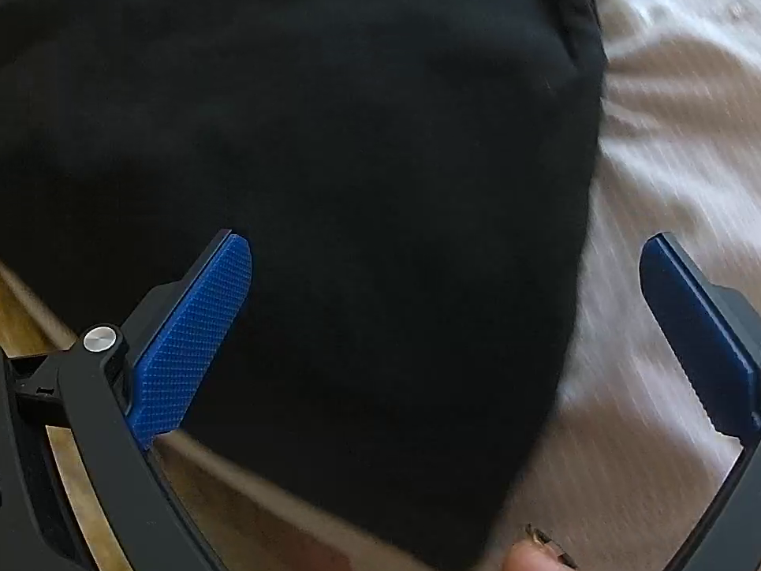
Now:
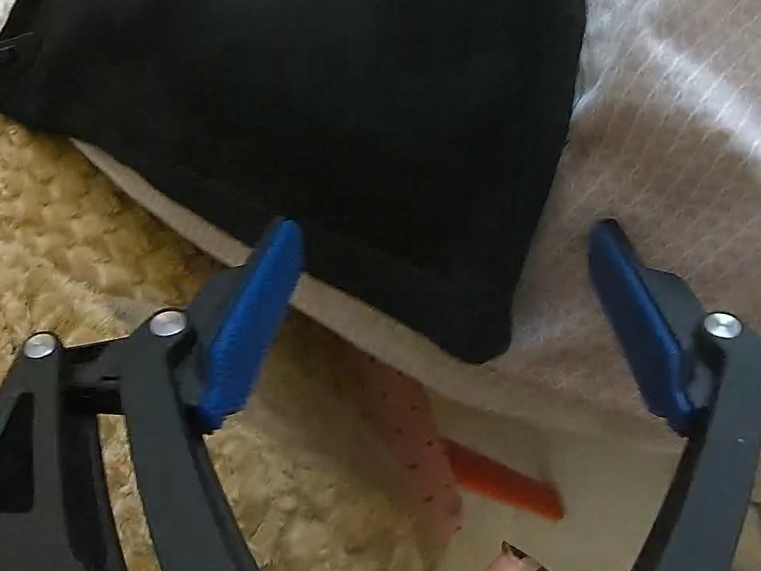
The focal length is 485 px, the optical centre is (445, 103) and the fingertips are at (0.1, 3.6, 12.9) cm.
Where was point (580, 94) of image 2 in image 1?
[565, 379]
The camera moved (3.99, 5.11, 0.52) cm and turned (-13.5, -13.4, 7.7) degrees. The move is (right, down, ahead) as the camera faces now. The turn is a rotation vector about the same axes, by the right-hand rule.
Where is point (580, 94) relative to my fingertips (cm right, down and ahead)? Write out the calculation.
Match in image 1: (565, 379)
Lens distortion: too large to triangulate
Depth ≈ 12.1 cm
Right of the camera = (x - centre x) × depth / focal length = (580 - 445) × 12.1 / 485 = 3.4 cm
Down from the camera = (y - centre y) × depth / focal length = (94 - 103) × 12.1 / 485 = -0.2 cm
Offset = (right, down, depth) - fingertips = (3.4, -0.2, 12.1) - (0.1, 3.6, 12.9) = (3.3, -3.8, -0.8) cm
Between the fingers? no
